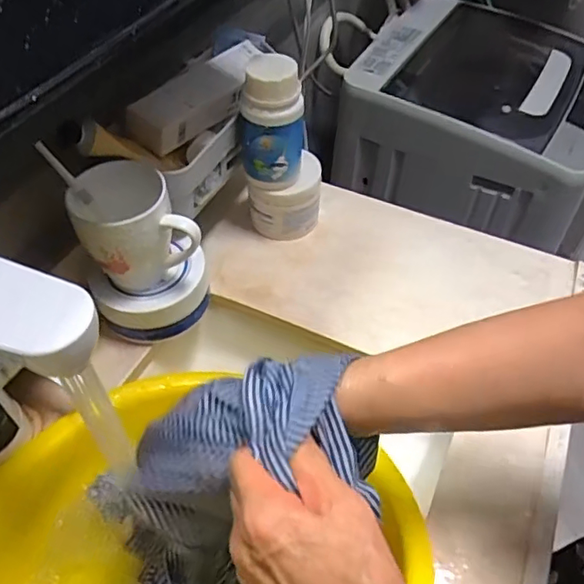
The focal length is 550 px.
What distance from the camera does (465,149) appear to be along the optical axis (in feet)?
2.851

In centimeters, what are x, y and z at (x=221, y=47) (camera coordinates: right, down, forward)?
(-8.5, -29.3, 64.7)

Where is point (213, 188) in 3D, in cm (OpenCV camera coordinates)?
(-7.8, -10.2, 53.8)

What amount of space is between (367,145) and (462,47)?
0.316 metres

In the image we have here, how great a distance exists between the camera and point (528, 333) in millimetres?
320

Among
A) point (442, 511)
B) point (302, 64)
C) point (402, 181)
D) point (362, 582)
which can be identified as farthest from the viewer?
point (402, 181)

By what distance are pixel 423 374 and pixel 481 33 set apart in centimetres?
97.3

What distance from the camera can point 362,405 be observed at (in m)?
0.319

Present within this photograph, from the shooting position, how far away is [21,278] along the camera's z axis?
284mm

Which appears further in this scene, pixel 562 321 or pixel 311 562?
pixel 562 321

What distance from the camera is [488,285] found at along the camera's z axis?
1.990 feet

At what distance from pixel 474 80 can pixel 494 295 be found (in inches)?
25.81

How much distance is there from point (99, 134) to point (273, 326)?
25.5cm

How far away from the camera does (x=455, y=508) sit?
451 millimetres

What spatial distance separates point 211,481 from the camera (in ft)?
1.062

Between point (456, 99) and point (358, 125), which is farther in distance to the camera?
point (456, 99)

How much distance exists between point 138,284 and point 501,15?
0.977 metres

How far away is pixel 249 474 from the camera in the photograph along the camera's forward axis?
276mm

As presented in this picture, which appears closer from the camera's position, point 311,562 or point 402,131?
point 311,562

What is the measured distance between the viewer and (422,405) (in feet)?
1.058

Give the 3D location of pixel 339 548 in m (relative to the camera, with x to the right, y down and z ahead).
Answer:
(0.021, 0.115, 0.248)

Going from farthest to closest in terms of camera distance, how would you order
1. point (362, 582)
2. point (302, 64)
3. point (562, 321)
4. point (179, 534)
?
point (302, 64) > point (179, 534) > point (562, 321) > point (362, 582)

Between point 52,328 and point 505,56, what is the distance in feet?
3.507
